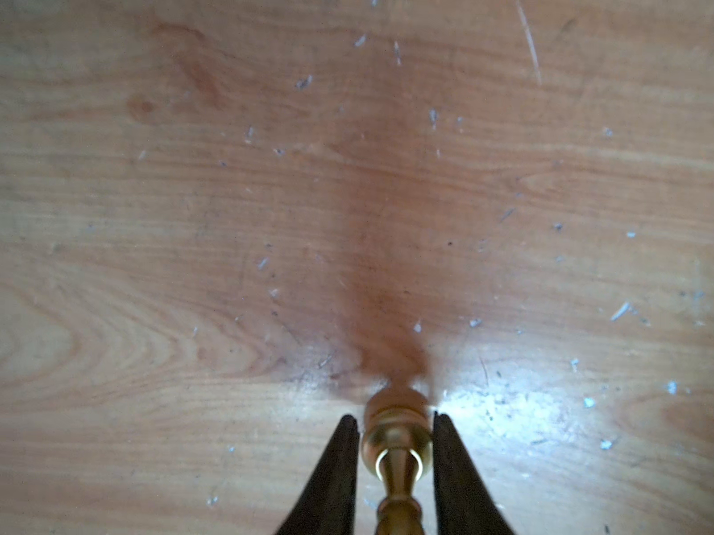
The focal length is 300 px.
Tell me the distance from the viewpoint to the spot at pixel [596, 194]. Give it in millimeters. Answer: About 80 mm from the camera.
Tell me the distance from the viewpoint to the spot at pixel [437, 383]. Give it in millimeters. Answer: About 101 mm from the camera.
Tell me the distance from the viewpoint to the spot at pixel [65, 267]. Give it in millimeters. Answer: About 109 mm from the camera.
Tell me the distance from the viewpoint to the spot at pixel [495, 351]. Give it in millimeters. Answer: About 96 mm from the camera.
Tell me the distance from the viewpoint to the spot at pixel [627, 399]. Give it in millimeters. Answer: About 93 mm from the camera.
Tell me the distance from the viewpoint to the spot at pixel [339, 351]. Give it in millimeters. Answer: About 103 mm from the camera.
